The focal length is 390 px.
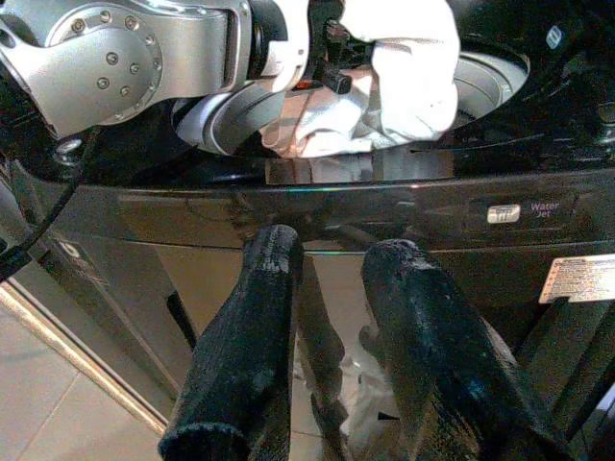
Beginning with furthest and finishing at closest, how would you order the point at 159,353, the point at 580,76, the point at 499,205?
1. the point at 159,353
2. the point at 580,76
3. the point at 499,205

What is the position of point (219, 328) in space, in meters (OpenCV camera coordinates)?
(-0.015, 0.017, 0.065)

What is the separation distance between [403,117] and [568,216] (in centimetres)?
12.4

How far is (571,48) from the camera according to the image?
1.059ft

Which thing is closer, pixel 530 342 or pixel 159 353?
pixel 530 342

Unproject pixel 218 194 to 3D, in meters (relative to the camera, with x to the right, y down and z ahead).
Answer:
(-0.056, -0.020, 0.248)

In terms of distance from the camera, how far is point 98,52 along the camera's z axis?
161 mm

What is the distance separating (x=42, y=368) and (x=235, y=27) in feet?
1.469

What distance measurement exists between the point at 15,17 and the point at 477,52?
53.5 centimetres

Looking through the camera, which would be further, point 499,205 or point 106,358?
point 106,358

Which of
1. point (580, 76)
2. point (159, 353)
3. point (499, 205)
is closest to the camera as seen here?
point (499, 205)

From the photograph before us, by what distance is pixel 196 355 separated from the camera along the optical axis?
64mm

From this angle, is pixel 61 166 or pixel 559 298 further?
pixel 61 166

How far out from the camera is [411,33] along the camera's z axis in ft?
0.774

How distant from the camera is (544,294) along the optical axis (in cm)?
25.8

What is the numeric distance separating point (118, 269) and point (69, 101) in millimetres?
218

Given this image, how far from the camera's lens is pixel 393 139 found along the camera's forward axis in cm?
29.0

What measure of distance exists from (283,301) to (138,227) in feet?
0.845

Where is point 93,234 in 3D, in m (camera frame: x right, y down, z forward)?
(-0.174, 0.008, 0.317)

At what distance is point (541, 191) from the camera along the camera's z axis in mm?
215

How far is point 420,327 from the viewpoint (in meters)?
0.067

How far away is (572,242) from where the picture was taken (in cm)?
22.8

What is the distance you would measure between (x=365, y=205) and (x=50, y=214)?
232 millimetres
